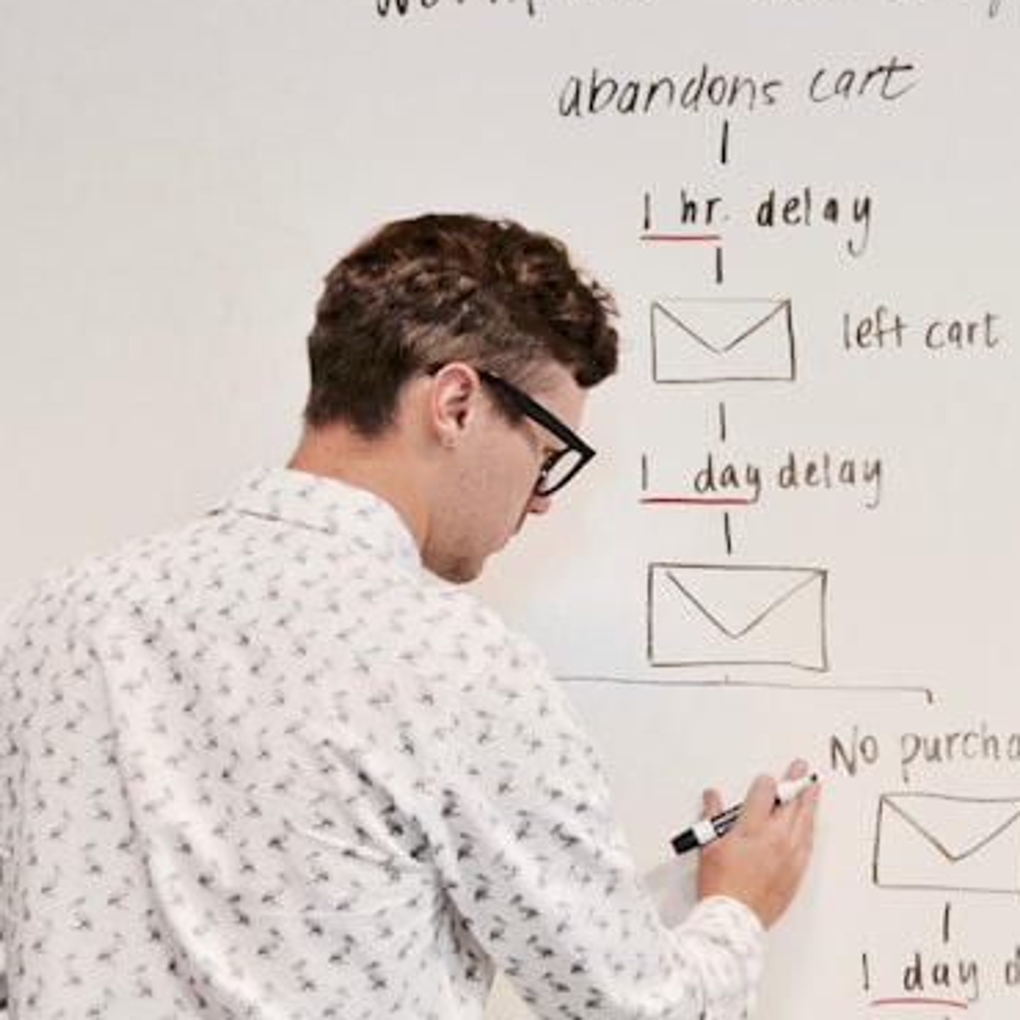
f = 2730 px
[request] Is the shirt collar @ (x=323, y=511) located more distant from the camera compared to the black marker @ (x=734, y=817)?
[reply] no
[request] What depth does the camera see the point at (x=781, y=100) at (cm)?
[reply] 201.1 centimetres
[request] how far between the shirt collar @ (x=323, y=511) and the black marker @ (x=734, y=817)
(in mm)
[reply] 479 millimetres
